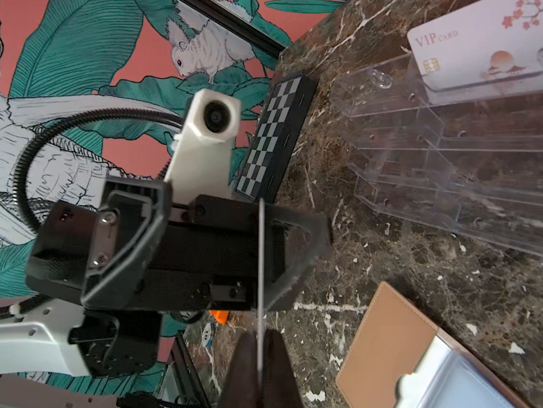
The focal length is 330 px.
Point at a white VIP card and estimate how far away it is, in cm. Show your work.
Location: (494, 36)
Edge pixels: (476, 2), (508, 95)
Size in the image = √((508 − 476)² + (95 − 2)²) = 98 px
Real size ≈ 5.6 cm
Distance from the camera = focal length × real size / size in the image = 330 × 5.6 / 98 = 18.9 cm
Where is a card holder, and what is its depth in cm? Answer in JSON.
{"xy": [384, 353], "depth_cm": 27.3}
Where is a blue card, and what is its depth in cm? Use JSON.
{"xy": [470, 404], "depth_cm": 20.8}
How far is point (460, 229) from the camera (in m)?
0.264
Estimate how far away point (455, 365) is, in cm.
22.5
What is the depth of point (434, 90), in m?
0.241
